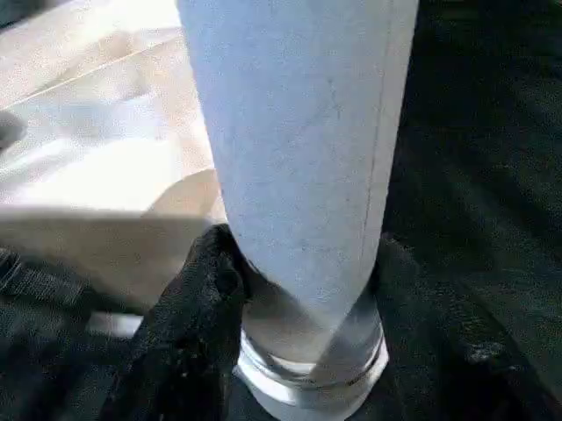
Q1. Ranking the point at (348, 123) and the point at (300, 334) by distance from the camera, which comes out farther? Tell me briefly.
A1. It's the point at (300, 334).

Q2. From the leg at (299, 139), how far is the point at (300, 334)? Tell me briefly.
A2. Straight line: 0.060 m.

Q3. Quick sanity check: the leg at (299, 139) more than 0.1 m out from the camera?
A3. Nope.

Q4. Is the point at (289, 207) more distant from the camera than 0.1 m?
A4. Nope.

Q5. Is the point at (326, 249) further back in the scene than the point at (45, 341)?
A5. Nope.

